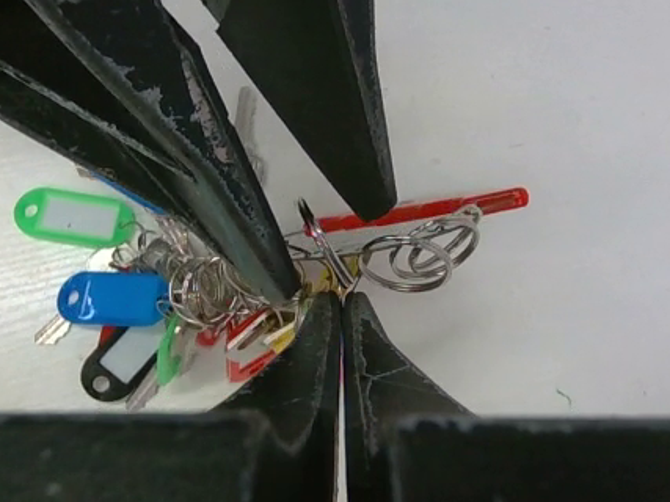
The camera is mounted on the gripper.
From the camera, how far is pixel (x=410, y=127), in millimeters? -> 294 mm
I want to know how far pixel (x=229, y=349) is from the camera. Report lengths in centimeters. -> 25.4 cm
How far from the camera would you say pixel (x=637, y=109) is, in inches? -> 12.5 in
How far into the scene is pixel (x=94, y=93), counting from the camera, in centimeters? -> 11.5 cm
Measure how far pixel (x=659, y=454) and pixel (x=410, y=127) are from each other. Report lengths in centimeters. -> 27.1 cm
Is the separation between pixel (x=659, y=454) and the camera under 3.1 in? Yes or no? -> yes
